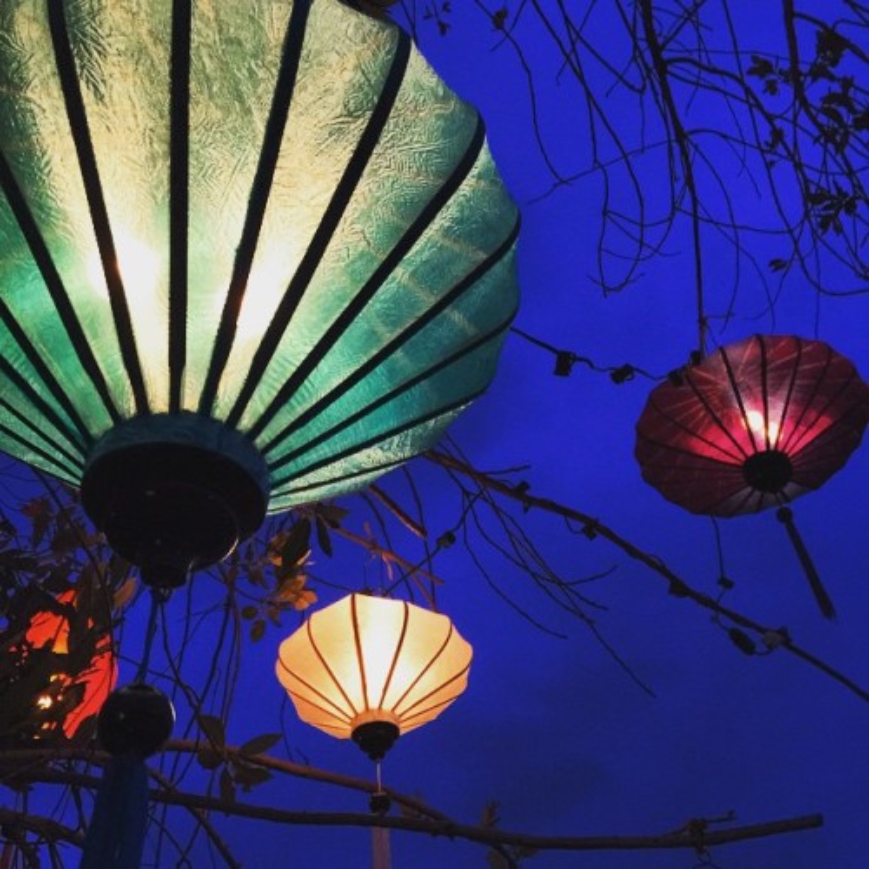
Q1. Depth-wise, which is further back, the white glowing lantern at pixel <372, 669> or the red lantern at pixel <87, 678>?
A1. The white glowing lantern

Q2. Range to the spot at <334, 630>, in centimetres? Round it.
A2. 322 cm

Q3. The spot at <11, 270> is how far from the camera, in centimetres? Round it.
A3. 167 cm

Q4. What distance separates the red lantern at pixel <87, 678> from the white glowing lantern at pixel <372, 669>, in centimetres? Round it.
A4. 79 cm

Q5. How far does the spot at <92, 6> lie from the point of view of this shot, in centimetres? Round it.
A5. 160 cm

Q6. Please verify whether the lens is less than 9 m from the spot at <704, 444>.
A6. Yes

